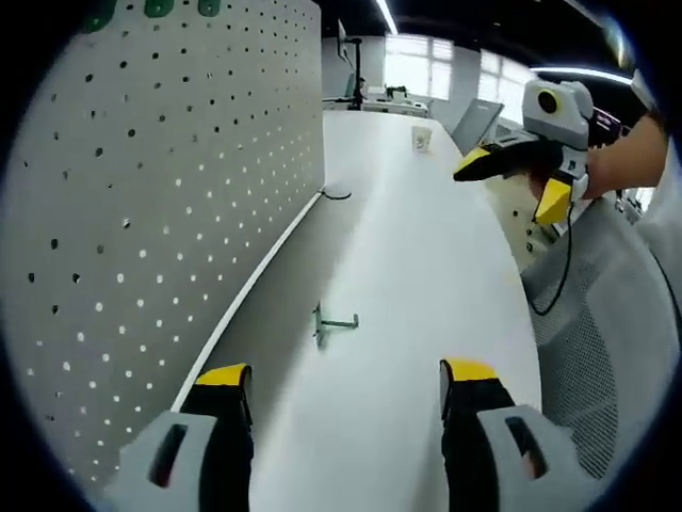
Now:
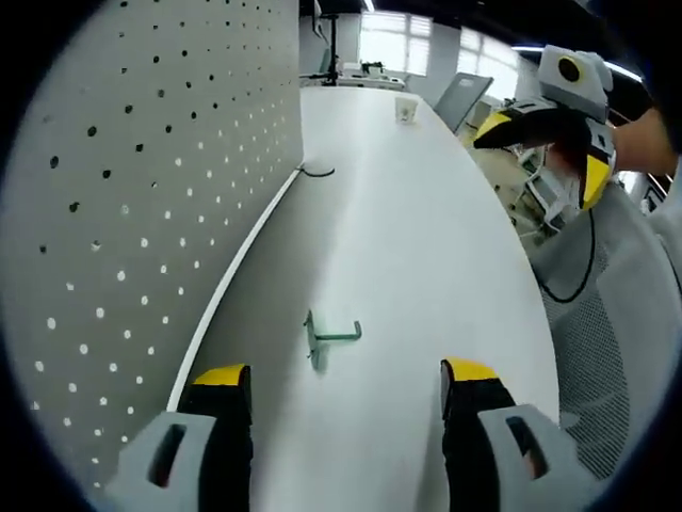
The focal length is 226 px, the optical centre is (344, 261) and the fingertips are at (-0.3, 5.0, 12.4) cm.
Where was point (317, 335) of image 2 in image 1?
[322, 320]
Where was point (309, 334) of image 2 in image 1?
[317, 319]
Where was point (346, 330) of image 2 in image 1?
[347, 319]
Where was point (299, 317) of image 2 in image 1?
[310, 308]
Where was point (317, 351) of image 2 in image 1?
[321, 333]
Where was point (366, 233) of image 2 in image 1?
[373, 248]
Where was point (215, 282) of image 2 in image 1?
[233, 293]
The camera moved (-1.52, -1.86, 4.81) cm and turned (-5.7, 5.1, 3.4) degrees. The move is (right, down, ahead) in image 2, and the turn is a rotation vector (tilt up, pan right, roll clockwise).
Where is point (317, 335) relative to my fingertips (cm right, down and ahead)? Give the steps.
In image 1: (322, 320)
Lens distortion: small
Corrected for the turn = (322, 320) rotated by (5.7, -5.1, -3.4) degrees = (305, 299)
Disparity in y = 299 - 335 = -36 px
Pixels from centre = 299 - 261 = 38 px
Depth = (focal length * move down - pixels from centre * move ahead) / disparity = (226 * (-1.86) - 38 * 4.81) / (-36) = (-420.36 - 182.78) / (-36) = -603.14 / (-36) = 16.8 cm
Right of the camera ≈ -2.1 cm
Down from the camera ≈ 5.8 cm
From the fingertips = (right, down, depth) - fingertips = (-2.1, 5.8, 16.8) - (-0.3, 5.0, 12.4) = (-1.8, 0.8, 4.4) cm
Is that point where the fingertips would close? no
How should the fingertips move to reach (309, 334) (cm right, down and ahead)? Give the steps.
In image 1: (317, 319)
Lens distortion: small
Corrected for the turn = (317, 319) rotated by (5.7, -5.1, -3.4) degrees = (300, 298)
Disparity in y = 298 - 334 = -36 px
Pixels from centre = 298 - 261 = 37 px
Depth = (focal length * move down - pixels from centre * move ahead) / disparity = (226 * (-1.86) - 37 * 4.81) / (-36) = (-420.36 - 177.97) / (-36) = -598.33 / (-36) = 16.6 cm
Right of the camera ≈ -2.7 cm
Down from the camera ≈ 5.6 cm
From the fingertips = (right, down, depth) - fingertips = (-2.7, 5.6, 16.6) - (-0.3, 5.0, 12.4) = (-2.4, 0.6, 4.2) cm
Is that point where the fingertips would close? no
